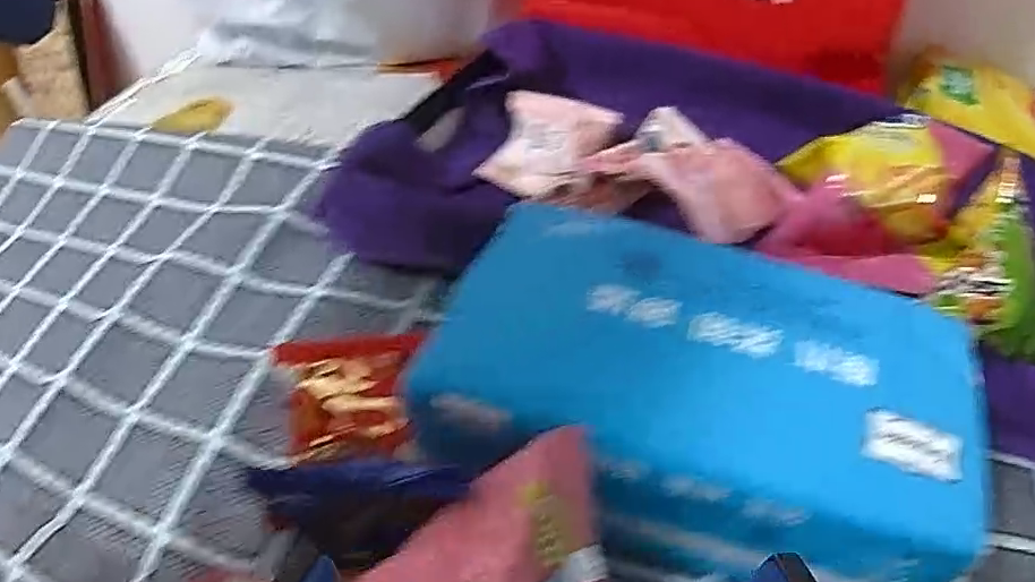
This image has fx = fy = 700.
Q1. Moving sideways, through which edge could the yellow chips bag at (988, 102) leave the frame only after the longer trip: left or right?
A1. left

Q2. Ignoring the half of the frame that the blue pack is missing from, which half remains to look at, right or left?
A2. right

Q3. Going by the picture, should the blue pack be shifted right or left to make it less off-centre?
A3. left

